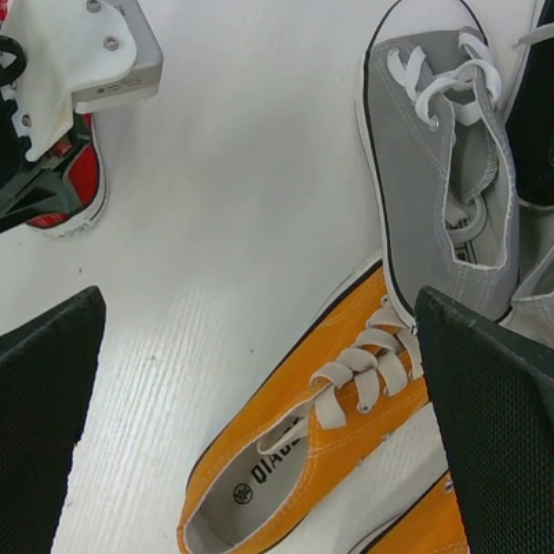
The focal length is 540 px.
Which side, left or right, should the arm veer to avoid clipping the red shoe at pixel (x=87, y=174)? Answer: right
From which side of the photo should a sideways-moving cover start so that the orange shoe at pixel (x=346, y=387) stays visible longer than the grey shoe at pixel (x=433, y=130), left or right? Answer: right
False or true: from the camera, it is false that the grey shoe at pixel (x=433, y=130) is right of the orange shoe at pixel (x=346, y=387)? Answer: false
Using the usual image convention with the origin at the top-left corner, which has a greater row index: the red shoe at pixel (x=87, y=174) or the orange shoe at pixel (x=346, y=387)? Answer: the orange shoe
